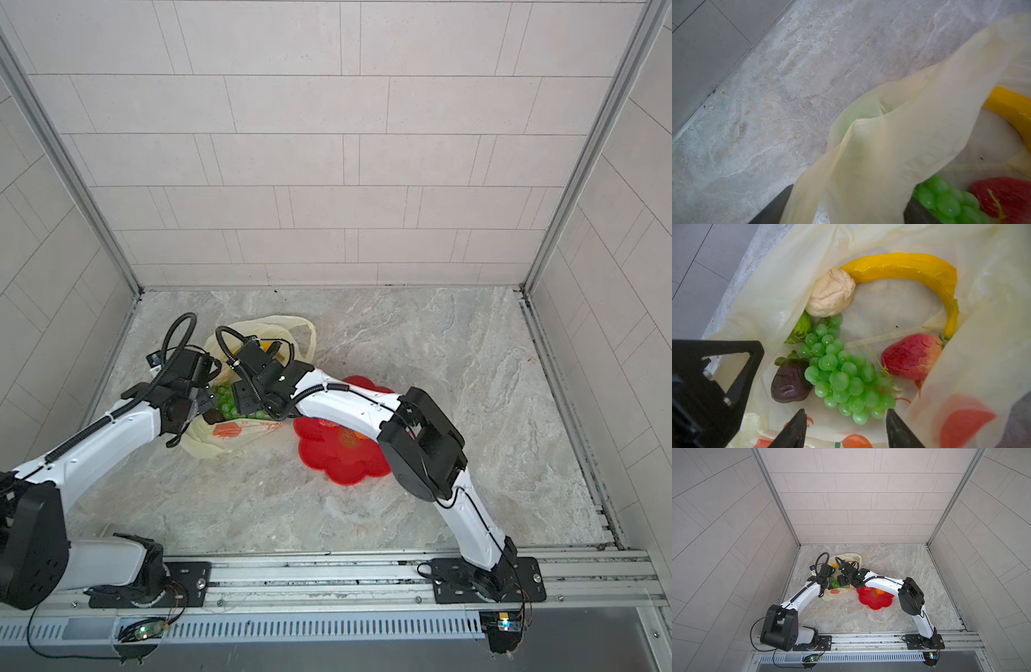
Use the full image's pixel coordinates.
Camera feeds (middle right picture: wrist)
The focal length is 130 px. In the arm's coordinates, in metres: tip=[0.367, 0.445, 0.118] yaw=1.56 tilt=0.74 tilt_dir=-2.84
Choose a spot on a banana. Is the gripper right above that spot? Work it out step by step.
Banana: pixel (904, 269)
Where the gripper would land: (857, 402)
Gap right in the image ≈ 0.064 m
Gap up in the image ≈ 0.156 m
Image right, in the arm's axes = (cos(yaw), sin(yaw)) = (cos(1.56), sin(1.56)) = (0.011, 1.000)
Image up, in the arm's axes = (-sin(yaw), cos(yaw)) = (-1.000, 0.011)
Move = gap right × image right + gap up × image up = 0.064 × (0.011, 1.000) + 0.156 × (-1.000, 0.011) = (-0.155, 0.066) m
Target = tip + move = (0.367, 0.445) + (-0.155, 0.066) = (0.212, 0.511) m
Length of the move = √((-0.155)² + 0.066²) = 0.168 m
Lined up (within 0.02 m)? 0.168 ≥ 0.02, so no
